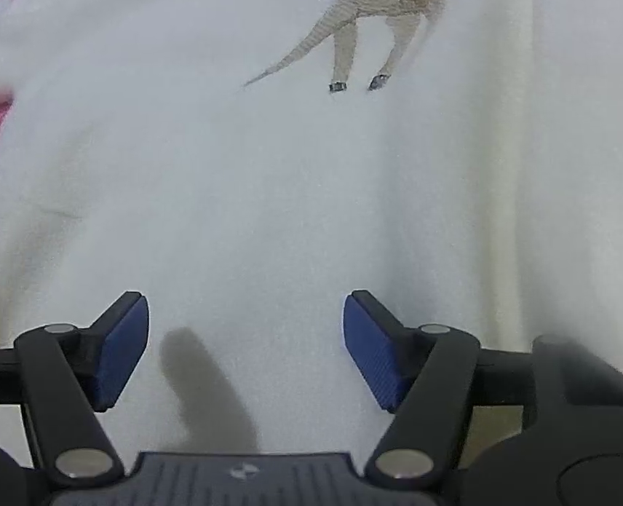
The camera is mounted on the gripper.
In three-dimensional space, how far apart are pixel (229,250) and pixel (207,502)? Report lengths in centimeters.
roughly 11.1 centimeters
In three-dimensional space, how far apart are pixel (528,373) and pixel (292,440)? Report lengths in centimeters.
roughly 6.3 centimeters
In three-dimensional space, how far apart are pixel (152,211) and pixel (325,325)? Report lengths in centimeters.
roughly 8.1 centimeters
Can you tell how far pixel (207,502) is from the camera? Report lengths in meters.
About 0.055 meters from the camera.
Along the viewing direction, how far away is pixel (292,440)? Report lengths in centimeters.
12.7 centimeters from the camera.
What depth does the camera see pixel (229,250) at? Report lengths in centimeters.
Somewhere near 16.2 centimeters.
